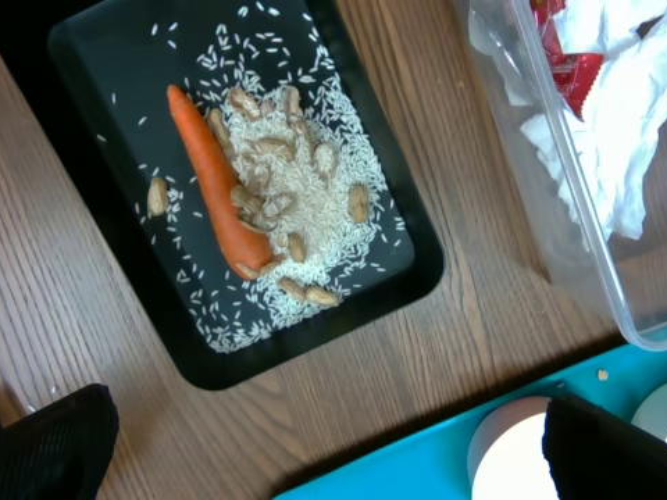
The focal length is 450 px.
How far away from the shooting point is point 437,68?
310mm

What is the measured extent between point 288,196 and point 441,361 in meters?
0.169

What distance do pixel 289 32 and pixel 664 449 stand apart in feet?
0.987

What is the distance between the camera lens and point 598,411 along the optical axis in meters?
0.081

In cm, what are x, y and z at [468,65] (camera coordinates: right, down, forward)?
(9.3, -12.7, 31.0)

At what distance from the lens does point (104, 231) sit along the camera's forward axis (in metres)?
0.298

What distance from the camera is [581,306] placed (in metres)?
0.342

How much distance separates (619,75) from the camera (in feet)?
0.891

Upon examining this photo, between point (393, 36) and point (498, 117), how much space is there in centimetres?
9.1

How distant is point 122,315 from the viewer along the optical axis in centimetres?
32.7

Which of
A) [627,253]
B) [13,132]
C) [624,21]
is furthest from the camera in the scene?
[627,253]

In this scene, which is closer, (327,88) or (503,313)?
(327,88)

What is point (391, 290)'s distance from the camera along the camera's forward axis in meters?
0.329

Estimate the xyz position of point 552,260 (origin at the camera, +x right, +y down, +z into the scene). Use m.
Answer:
(0.160, 0.008, 0.329)

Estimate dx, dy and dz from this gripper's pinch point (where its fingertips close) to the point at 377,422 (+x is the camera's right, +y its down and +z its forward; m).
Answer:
(0.035, 0.100, 0.253)

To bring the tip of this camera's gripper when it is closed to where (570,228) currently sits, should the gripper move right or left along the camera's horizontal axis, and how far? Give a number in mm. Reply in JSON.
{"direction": "right", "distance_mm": 158}

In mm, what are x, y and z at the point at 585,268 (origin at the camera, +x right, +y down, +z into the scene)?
(162, 12, 289)

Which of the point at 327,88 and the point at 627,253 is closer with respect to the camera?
the point at 327,88

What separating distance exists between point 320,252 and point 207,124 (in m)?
0.116

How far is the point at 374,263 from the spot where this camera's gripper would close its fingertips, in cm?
23.5

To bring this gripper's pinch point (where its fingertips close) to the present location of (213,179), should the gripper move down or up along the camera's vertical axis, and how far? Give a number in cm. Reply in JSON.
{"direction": "up", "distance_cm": 8.1}

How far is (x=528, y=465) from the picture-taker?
1.006 ft

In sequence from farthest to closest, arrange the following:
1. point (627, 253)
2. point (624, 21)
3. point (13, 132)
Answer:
point (627, 253) → point (13, 132) → point (624, 21)

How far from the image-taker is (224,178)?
0.302 m

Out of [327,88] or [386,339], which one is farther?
[386,339]

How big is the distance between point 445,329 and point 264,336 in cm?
13.5
